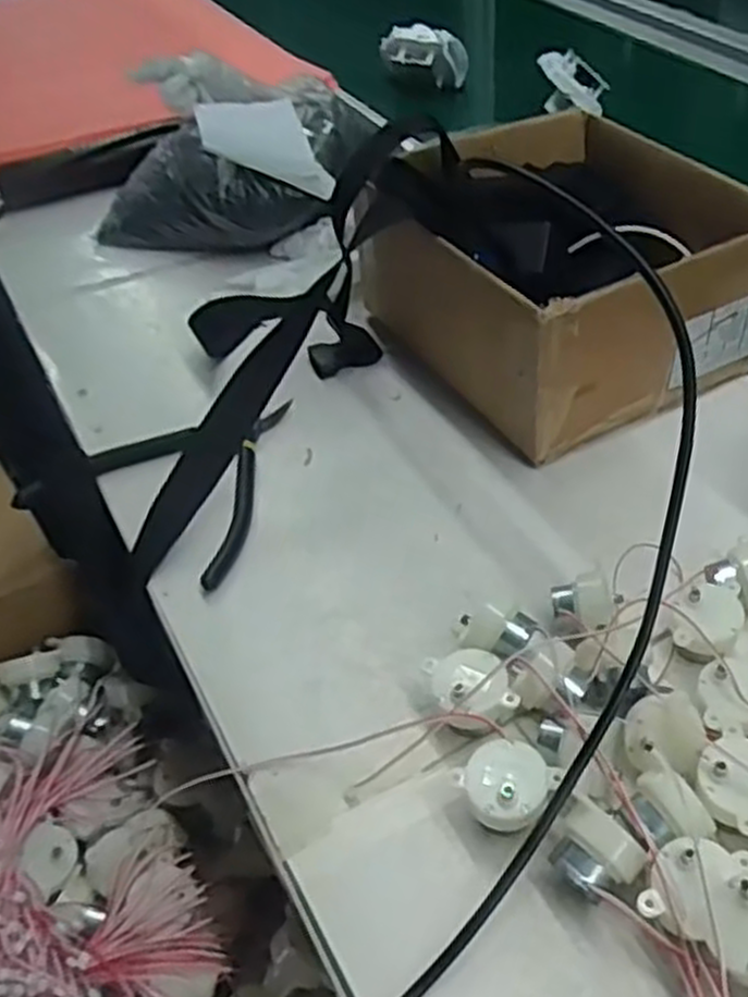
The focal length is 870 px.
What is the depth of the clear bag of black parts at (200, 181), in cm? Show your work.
Edges: (97, 239), (375, 126)
Actual span ≈ 23.5 cm
Apparent span = √((375 − 97)² + (239 − 126)²) = 300 px
Depth = focal length × actual span ÷ apparent span = 870 × 23.5 ÷ 300 = 68.2 cm
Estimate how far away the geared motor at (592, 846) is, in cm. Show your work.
Edges: (562, 812), (633, 884)
Actual span ≈ 3.7 cm
Apparent span = √((633 − 562)² + (884 − 812)²) = 101 px
Depth = focal length × actual span ÷ apparent span = 870 × 3.7 ÷ 101 = 31.9 cm
